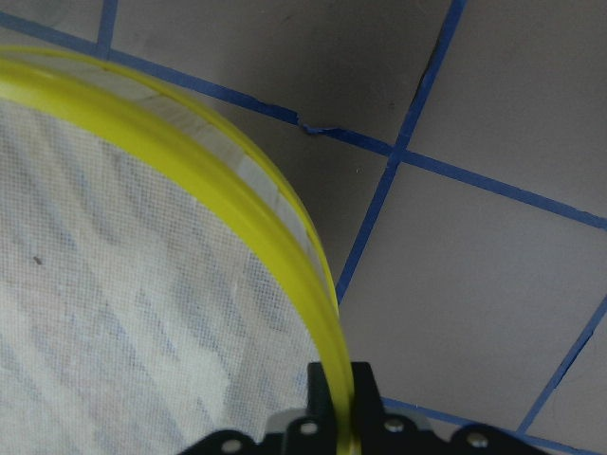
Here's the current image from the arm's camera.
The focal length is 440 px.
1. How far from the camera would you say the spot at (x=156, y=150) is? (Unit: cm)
11
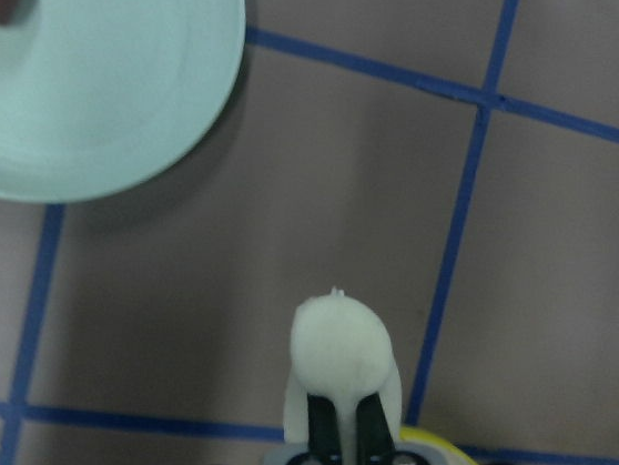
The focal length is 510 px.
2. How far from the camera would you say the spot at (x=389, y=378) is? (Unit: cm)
17
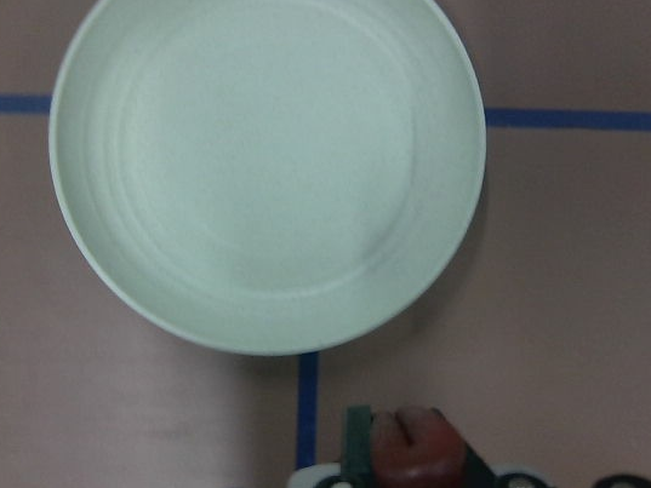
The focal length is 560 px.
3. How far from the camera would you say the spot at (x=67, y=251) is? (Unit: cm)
29
